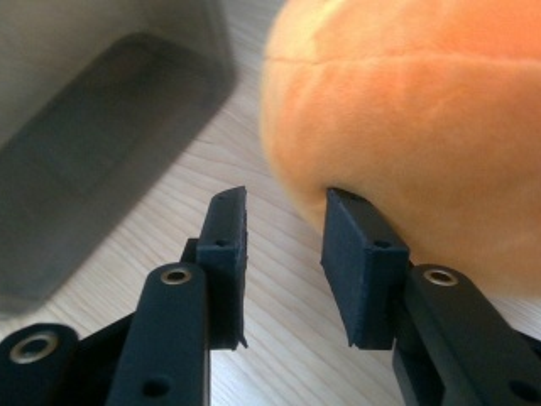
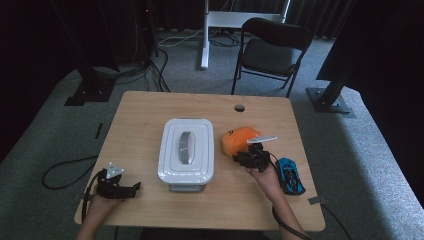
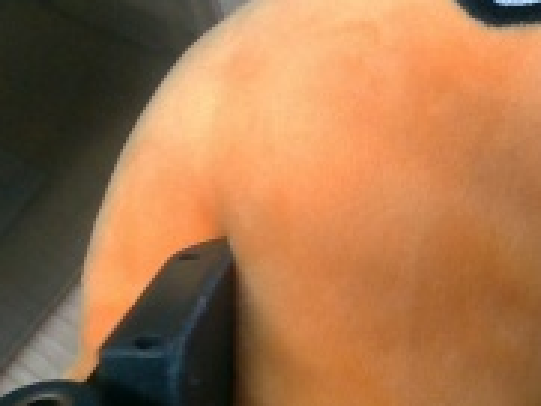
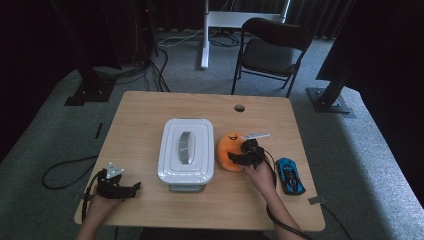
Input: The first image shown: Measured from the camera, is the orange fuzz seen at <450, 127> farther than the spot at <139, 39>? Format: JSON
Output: {"answer": false}
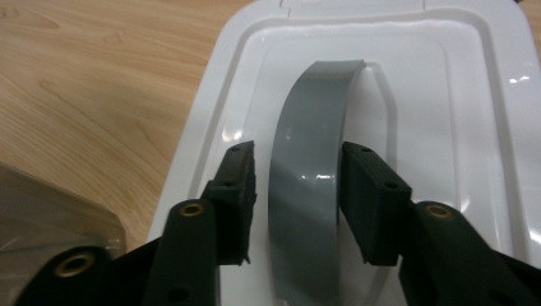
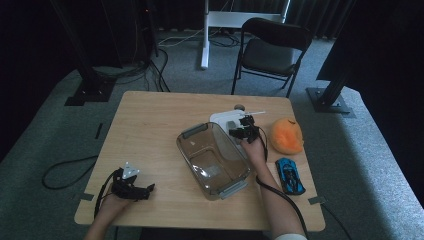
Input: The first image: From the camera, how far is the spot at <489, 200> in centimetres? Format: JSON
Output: {"answer_cm": 10.9}
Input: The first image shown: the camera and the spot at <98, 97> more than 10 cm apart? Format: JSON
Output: {"answer": true}
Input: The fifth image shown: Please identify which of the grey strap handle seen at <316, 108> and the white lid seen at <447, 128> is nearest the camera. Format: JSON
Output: {"answer": "grey strap handle"}
